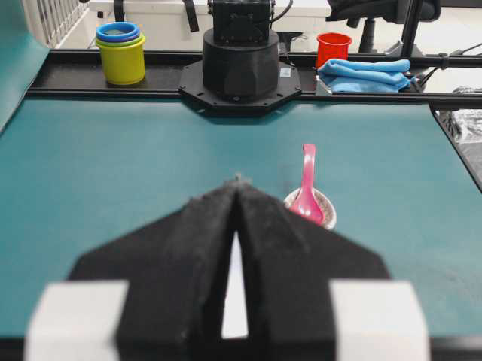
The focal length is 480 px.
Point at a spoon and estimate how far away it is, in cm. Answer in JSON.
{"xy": [308, 190], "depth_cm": 55.6}
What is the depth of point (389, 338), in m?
0.057
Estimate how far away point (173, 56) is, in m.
0.953
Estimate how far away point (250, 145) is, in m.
0.718
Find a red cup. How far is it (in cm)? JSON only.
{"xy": [333, 47], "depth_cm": 89.1}
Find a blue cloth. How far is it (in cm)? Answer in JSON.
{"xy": [365, 75], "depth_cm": 86.1}
